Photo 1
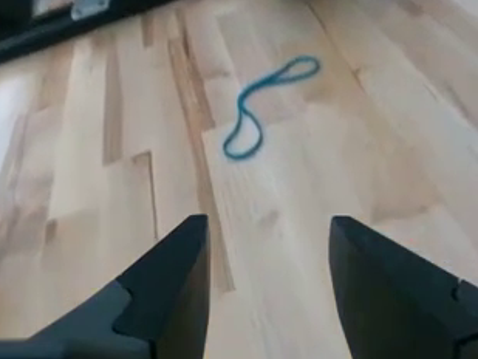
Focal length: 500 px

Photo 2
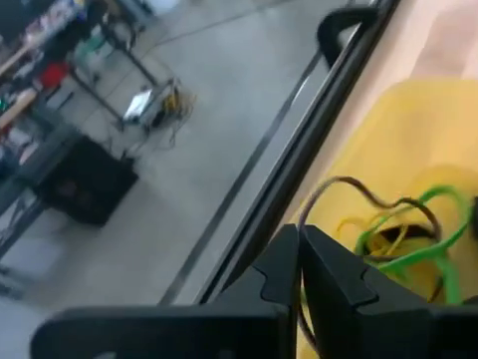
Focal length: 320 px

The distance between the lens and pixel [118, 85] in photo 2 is three thousand nine hundred one millimetres.
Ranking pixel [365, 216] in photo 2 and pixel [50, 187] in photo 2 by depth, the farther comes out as pixel [50, 187] in photo 2.
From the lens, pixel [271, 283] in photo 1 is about two hundred ninety millimetres away.
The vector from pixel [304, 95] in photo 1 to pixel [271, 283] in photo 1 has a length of one hundred seventy-six millimetres.
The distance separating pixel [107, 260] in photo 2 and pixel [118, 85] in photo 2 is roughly two thousand four hundred fifty-eight millimetres.
